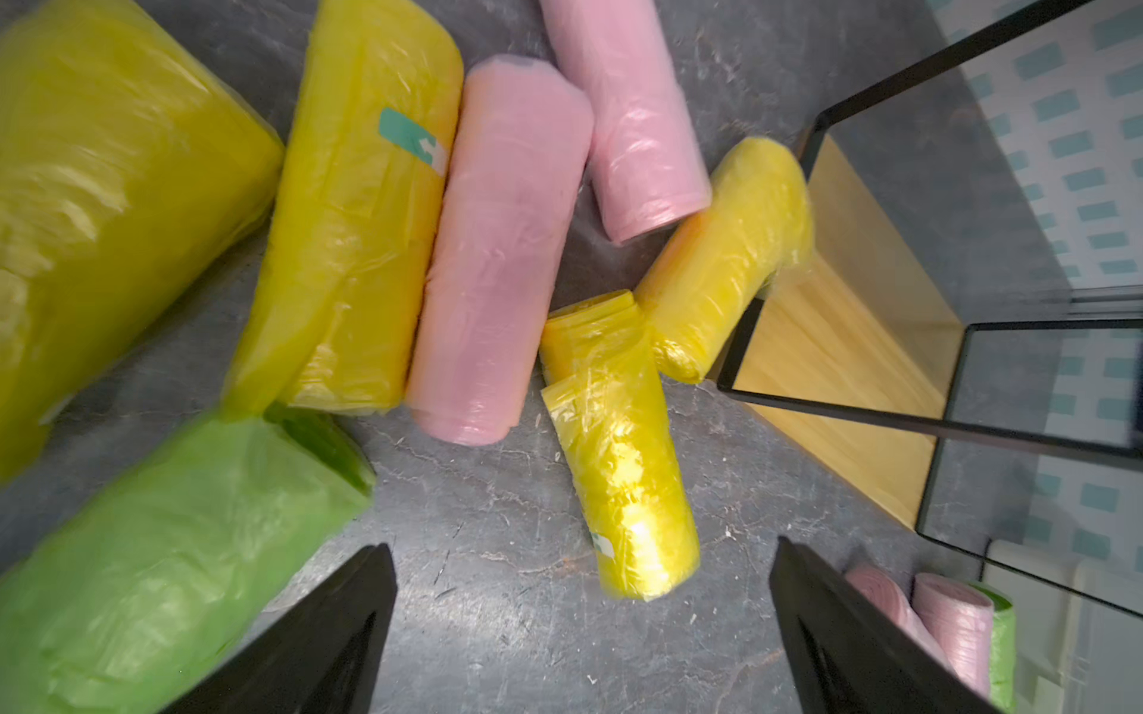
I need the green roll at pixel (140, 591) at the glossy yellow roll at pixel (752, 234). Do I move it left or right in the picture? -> right
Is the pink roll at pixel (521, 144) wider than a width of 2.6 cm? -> yes
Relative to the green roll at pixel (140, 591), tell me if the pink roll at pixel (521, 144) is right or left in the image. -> right
